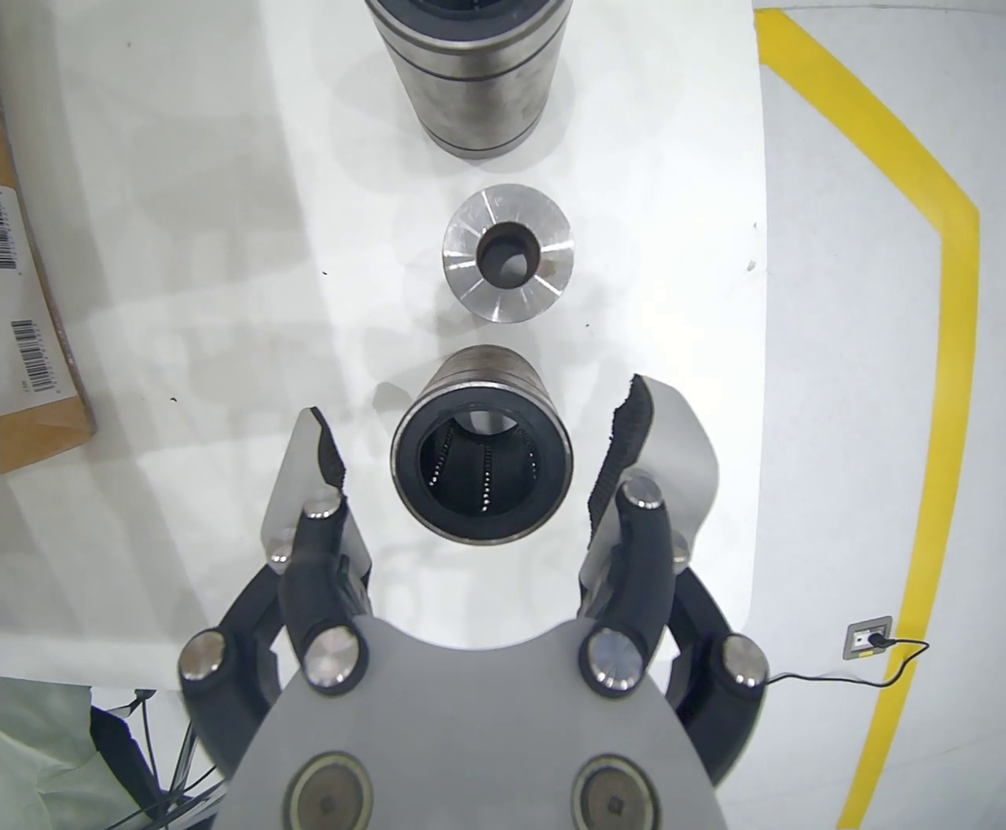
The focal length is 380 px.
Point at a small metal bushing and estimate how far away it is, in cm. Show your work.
Position in the image: (508, 243)
Edge pixels: (508, 184), (508, 322)
Size in the image = 322 − 184 = 138 px
Real size ≈ 3.8 cm
Depth = focal length × real size ÷ size in the image = 380 × 3.8 ÷ 138 = 10.5 cm
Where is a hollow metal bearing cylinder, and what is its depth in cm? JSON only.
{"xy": [476, 64], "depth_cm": 8.2}
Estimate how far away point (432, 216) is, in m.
0.150
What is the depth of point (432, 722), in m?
0.050
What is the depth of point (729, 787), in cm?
102.4
